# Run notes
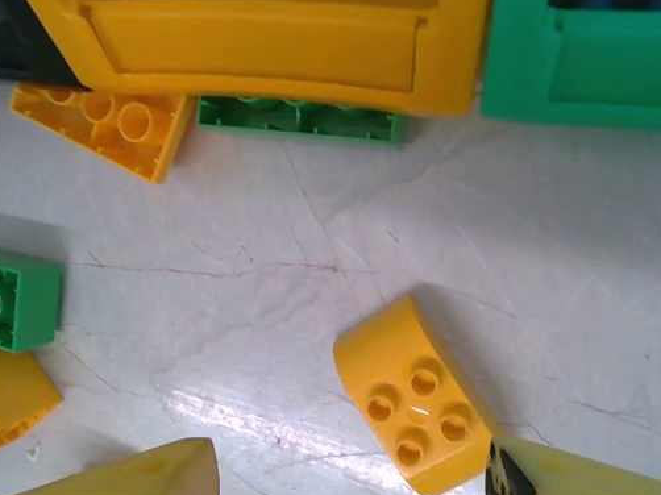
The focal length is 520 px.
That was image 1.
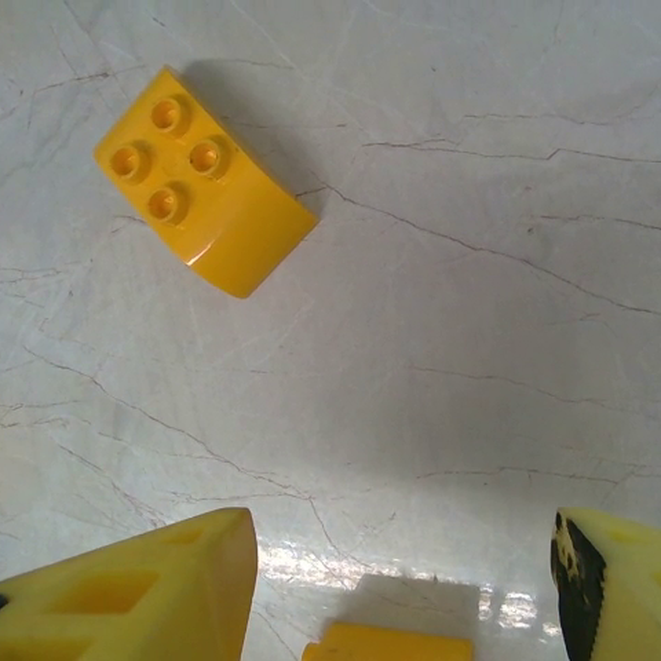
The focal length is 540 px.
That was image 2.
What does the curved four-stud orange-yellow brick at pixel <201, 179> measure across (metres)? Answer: Approx. 0.031 m
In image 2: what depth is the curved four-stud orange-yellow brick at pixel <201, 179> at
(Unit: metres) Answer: Approx. 0.136 m
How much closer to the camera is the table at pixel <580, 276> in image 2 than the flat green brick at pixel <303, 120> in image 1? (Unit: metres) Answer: 0.024 m
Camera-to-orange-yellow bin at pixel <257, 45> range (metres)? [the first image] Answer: Approx. 0.137 m
